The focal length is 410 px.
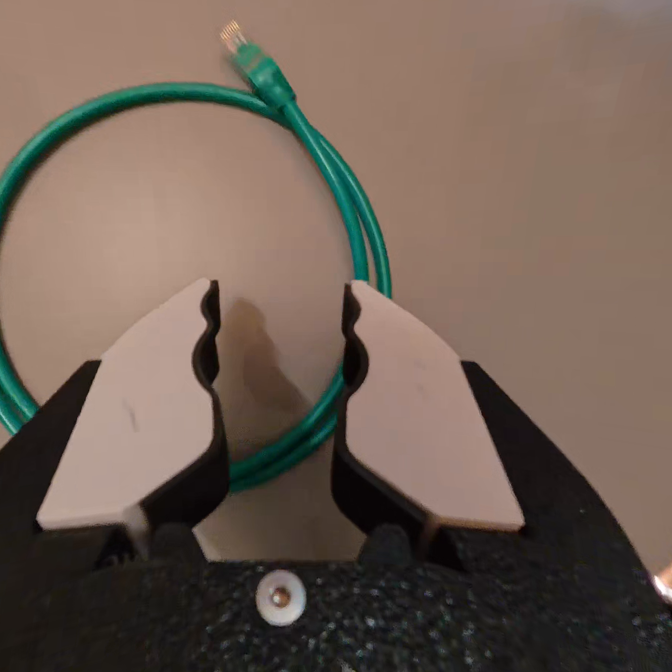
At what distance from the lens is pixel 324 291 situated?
17.9 cm

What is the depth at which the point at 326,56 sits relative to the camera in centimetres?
17.1

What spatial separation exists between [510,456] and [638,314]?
173mm

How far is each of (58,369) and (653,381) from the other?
26.8cm

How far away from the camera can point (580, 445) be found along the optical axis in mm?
208

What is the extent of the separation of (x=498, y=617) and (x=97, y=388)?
76mm

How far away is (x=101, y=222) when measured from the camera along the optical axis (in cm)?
15.8

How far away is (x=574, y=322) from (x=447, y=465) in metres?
0.159

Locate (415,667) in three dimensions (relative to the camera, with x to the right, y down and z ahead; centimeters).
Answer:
(0.8, 3.5, 4.7)

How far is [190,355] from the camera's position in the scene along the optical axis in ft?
0.292

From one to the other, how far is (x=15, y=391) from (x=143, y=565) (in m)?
0.146

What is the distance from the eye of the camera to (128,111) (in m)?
0.157

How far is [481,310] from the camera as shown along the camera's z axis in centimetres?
19.4

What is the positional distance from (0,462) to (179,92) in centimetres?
15.4

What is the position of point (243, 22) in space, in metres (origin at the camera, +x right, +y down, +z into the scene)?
(-0.041, -0.134, 0.163)

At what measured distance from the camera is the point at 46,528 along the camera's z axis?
56 millimetres

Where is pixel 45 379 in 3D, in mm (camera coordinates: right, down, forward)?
(-124, 18, 158)

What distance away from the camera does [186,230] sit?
6.51 inches
